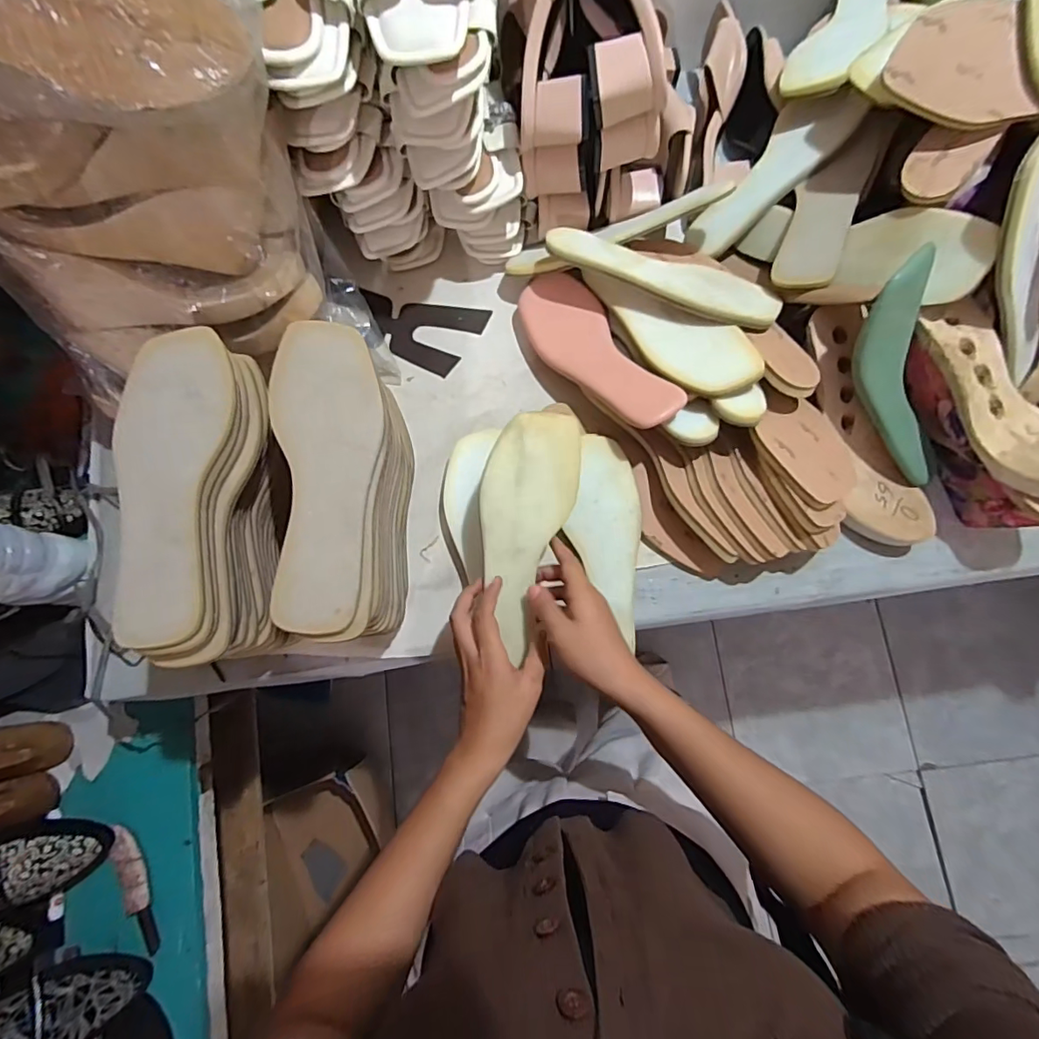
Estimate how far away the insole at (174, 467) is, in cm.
37.8
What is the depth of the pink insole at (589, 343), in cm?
53.5
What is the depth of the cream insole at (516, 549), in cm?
46.3
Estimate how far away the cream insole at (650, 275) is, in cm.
51.1
